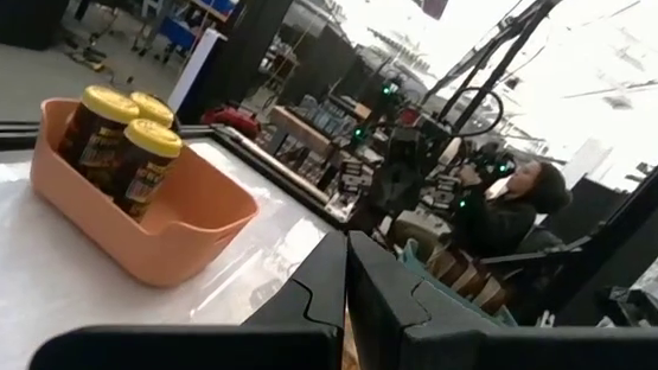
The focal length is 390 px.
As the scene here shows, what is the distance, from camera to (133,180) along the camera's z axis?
0.335m

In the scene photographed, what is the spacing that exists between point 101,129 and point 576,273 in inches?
30.60

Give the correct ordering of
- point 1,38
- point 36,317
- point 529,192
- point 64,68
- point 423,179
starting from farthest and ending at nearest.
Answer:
point 64,68 > point 1,38 > point 529,192 > point 423,179 > point 36,317

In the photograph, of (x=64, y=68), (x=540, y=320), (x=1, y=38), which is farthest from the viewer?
(x=64, y=68)

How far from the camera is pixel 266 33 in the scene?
3.241 meters

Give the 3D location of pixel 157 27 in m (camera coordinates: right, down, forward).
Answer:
(-1.995, -1.822, 4.343)

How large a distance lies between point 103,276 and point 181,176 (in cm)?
16.1

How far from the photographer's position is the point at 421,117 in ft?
2.143

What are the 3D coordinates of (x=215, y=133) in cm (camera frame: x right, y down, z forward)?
(-23.9, -10.8, 79.6)

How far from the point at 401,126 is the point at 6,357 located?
0.548 m

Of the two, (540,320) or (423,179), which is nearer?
(423,179)

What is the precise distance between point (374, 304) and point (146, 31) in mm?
5128

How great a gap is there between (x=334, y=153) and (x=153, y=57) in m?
3.661

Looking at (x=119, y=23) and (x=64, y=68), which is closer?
(x=64, y=68)

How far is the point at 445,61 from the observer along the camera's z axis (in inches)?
158.80

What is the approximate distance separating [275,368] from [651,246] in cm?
266.4

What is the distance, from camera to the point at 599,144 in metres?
3.602

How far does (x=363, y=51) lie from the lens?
4.258m

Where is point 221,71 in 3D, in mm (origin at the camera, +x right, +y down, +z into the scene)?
(-860, -901, 3014)

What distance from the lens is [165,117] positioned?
396mm

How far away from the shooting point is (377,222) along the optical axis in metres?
0.763

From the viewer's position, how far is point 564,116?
12.181 feet

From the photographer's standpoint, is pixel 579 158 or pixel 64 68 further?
pixel 579 158
